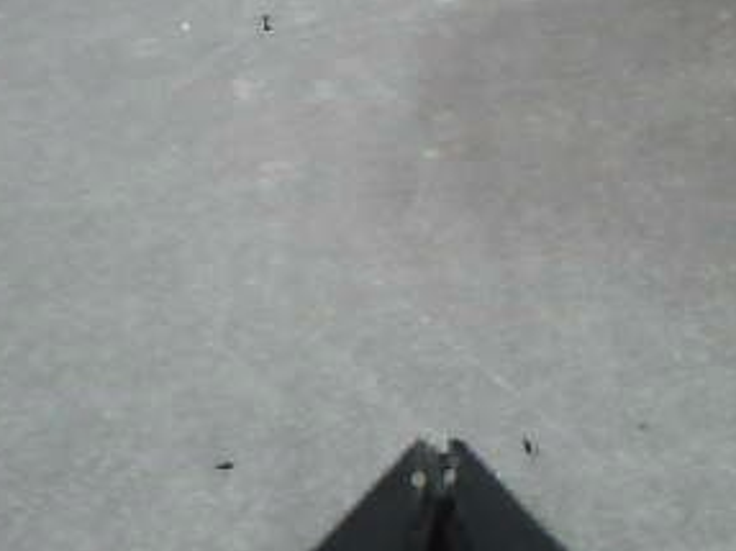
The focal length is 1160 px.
Query: which of the spot at (475, 544) and the spot at (716, 180) does the camera see from farther away
Result: The spot at (716, 180).
Query: What's the z-distance of the spot at (267, 6) from the camera? In millimetres, please.
Result: About 493 millimetres.
Query: Range to the spot at (532, 124)? In millimetres, please.
Result: About 395 millimetres.
Query: Along the viewing direction, how far away is the spot at (85, 326)? In millimetres, please.
Result: About 331 millimetres.
Query: If I'm looking through this camera, how far away is the spot at (509, 296)? In millimetres, please.
Result: About 323 millimetres.
Query: what depth is the spot at (570, 301) at
In millimetres, please.
Result: About 319 millimetres.
